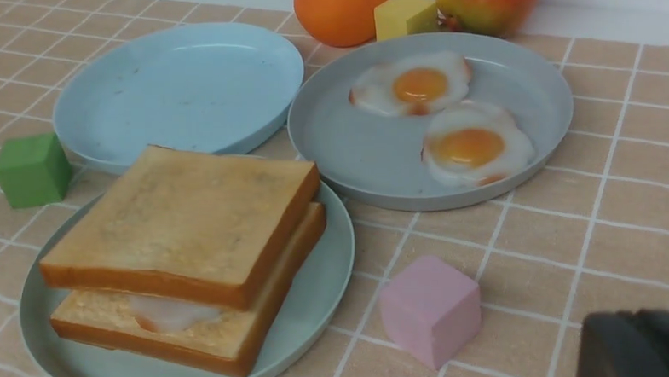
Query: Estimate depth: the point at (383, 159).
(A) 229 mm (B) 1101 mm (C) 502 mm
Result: (C) 502 mm
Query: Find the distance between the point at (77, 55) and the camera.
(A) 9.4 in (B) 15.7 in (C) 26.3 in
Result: (C) 26.3 in
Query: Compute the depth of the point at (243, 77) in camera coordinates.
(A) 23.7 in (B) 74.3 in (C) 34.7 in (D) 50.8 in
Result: (A) 23.7 in
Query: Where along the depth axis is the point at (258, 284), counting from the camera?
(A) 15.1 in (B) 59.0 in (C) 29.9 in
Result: (A) 15.1 in
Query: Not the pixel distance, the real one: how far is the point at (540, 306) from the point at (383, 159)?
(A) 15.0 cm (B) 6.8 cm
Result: (A) 15.0 cm
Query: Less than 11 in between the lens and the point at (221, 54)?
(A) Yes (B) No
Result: (B) No
